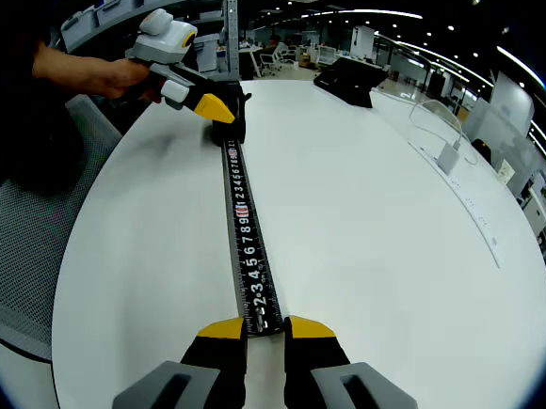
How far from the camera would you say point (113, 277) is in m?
0.128

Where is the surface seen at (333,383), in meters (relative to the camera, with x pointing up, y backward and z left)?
(-0.056, -0.042, -0.020)

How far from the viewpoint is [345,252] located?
0.161 metres

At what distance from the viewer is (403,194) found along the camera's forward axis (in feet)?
0.718

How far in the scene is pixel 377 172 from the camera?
0.801ft

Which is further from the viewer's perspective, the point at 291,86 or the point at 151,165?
the point at 291,86

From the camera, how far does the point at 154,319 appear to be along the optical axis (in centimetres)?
11.2

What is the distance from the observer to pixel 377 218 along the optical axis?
189 mm

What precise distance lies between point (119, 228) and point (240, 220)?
0.136 m

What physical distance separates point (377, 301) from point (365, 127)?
1.085ft

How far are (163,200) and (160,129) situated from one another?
219 millimetres

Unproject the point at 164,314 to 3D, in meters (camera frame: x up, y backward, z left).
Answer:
(-0.081, -0.116, 0.081)

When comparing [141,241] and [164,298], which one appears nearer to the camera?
[164,298]

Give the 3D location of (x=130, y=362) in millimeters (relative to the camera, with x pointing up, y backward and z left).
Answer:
(-116, -83, 106)

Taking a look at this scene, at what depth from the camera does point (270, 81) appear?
0.565 meters

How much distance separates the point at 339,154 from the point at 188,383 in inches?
11.15

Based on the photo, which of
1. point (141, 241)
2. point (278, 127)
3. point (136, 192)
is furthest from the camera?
point (278, 127)

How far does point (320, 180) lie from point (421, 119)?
0.583 meters

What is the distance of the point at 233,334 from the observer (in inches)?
3.02

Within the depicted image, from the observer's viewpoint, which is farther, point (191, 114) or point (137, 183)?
point (191, 114)

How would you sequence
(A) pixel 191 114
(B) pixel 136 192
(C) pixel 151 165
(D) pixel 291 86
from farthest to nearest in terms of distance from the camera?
(D) pixel 291 86 > (A) pixel 191 114 > (C) pixel 151 165 > (B) pixel 136 192

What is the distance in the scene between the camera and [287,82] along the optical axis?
0.561m

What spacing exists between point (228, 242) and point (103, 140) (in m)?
0.371
